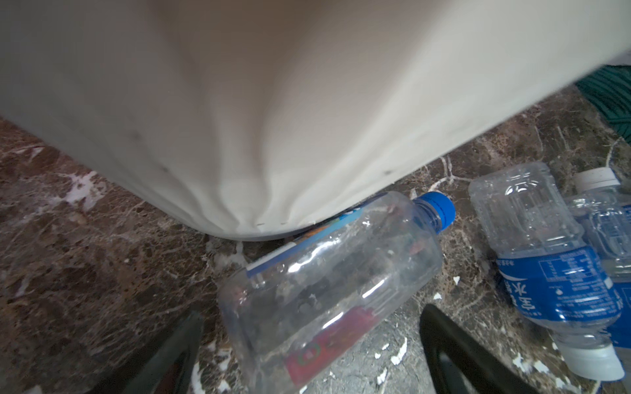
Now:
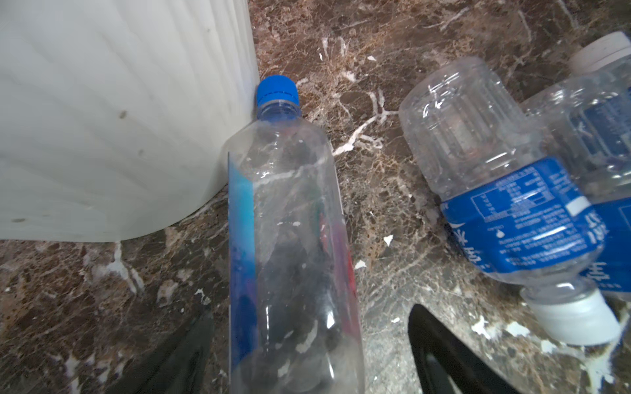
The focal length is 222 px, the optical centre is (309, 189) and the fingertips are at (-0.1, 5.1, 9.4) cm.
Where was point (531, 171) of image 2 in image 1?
[583, 252]
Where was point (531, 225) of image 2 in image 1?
[583, 289]
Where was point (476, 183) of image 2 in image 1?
[541, 252]
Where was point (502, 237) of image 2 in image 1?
[560, 294]
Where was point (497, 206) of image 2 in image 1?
[559, 272]
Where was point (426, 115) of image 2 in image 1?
[507, 193]
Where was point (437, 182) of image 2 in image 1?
[508, 244]
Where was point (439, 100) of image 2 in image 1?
[518, 187]
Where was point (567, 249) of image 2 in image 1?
[605, 310]
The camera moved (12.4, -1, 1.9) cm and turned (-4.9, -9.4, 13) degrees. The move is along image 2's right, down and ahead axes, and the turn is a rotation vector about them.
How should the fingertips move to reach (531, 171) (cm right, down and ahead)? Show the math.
Same point in image 1: (583, 252)
Lens distortion: small
With the camera's turn undone = (583, 252) rotated by (4.9, 9.4, -13) degrees = (703, 162)
Shift in x = 703 − 531 = 172 px
Pixels from centre = 703 − 309 = 394 px
Depth = (focal length × move right − pixels from centre × move ahead) / shift = (222 × 12.4 − 394 × 1.9) / 172 = (2752.8 − 748.6) / 172 = 2004.2 / 172 = 11.7 cm
Right of the camera = (x − centre x) × depth / focal length = (531 − 309) × 11.7 / 222 = 11.7 cm
Down from the camera = (y − centre y) × depth / focal length = (171 − 189) × 11.7 / 222 = -0.9 cm
Offset = (right, down, depth) − fingertips = (11.7, -0.9, 11.7) − (-0.1, 5.1, 9.4) = (11.8, -6.0, 2.3) cm
If I closed now, would that point be between the fingertips? no
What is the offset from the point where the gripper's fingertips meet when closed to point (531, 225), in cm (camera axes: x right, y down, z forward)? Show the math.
Same point in image 1: (583, 289)
Lens distortion: small
With the camera's turn undone = (583, 289) rotated by (4.9, 9.4, -13) degrees = (709, 208)
Shift in x = 709 − 531 = 178 px
Pixels from centre = 709 − 309 = 400 px
Depth = (focal length × move right − pixels from centre × move ahead) / shift = (222 × 12.4 − 400 × 1.9) / 178 = (2752.8 − 760) / 178 = 1992.8 / 178 = 11.2 cm
Right of the camera = (x − centre x) × depth / focal length = (531 − 309) × 11.2 / 222 = 11.2 cm
Down from the camera = (y − centre y) × depth / focal length = (225 − 189) × 11.2 / 222 = 1.8 cm
Offset = (right, down, depth) − fingertips = (11.2, 1.8, 11.2) − (-0.1, 5.1, 9.4) = (11.3, -3.3, 1.8) cm
If I closed now, would that point be between the fingertips? no
